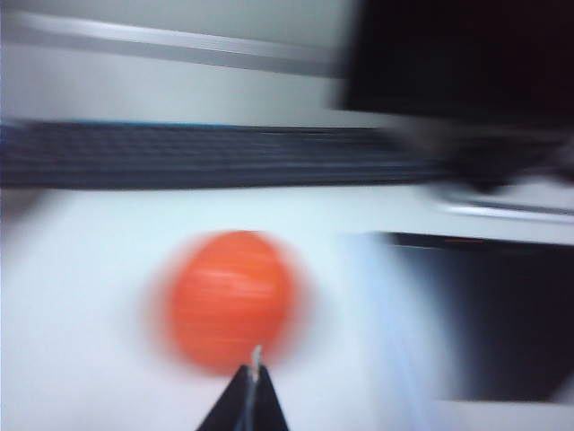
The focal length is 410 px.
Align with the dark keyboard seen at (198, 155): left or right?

left

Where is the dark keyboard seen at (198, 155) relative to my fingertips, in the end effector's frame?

0.088 m left, 0.062 m down and 0.312 m forward

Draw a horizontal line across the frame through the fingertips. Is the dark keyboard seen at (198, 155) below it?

no

